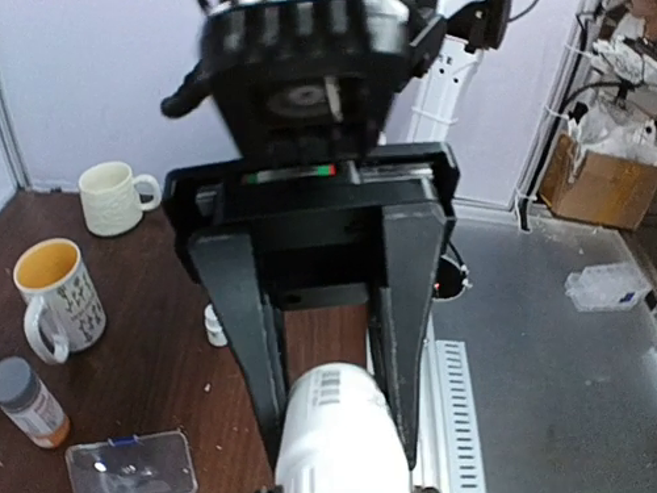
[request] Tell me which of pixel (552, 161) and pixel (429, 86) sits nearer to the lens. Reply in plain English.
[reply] Pretty sure it's pixel (429, 86).
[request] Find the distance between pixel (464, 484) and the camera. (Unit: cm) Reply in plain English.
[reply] Estimated at 40.3 centimetres.
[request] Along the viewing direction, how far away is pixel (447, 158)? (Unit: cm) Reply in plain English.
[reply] About 14.4 centimetres.
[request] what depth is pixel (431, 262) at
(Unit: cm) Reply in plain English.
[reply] Roughly 12.7 centimetres from the viewpoint.
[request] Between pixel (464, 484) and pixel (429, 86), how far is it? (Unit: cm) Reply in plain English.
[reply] Looks like 43.0 centimetres.
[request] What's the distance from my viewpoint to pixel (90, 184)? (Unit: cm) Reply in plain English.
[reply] Around 64.7 centimetres.
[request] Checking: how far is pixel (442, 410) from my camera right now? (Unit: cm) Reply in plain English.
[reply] Pixel (442, 410) sits about 47.3 centimetres away.
